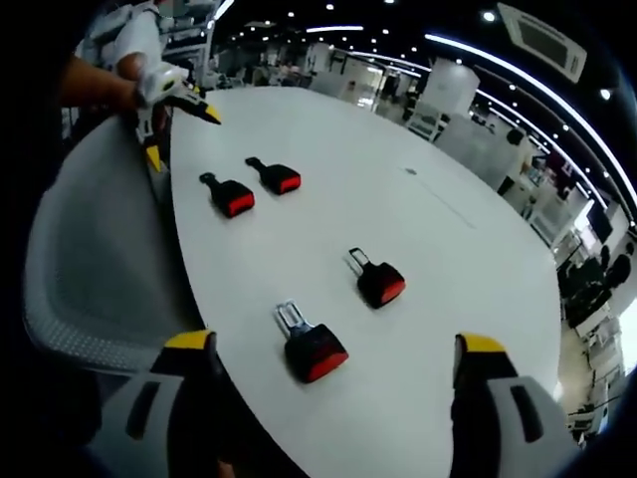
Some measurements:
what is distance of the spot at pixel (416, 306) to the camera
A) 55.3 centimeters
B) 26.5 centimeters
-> B
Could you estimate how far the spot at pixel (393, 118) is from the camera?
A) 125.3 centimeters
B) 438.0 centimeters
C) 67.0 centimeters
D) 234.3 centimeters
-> B
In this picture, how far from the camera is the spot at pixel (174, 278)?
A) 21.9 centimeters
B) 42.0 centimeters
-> A
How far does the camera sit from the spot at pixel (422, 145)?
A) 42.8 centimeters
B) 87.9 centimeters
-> B
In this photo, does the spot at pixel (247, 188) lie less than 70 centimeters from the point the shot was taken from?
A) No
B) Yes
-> B
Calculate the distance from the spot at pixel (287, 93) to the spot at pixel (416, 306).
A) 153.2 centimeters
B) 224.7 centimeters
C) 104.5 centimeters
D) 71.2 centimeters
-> A
